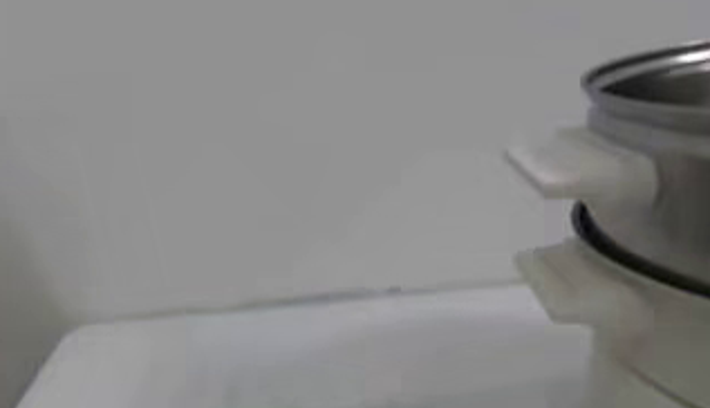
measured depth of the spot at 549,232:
706 mm
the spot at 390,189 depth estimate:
685 mm
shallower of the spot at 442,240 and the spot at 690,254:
the spot at 690,254
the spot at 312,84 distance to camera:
655 mm
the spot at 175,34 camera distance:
634 mm
